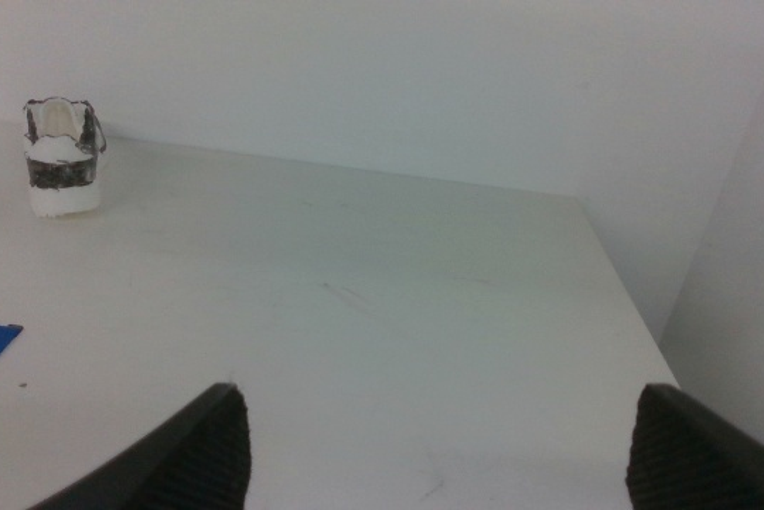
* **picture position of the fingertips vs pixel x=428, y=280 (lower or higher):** lower
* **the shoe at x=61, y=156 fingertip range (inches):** 17.1
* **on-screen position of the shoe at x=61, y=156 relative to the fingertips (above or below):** above
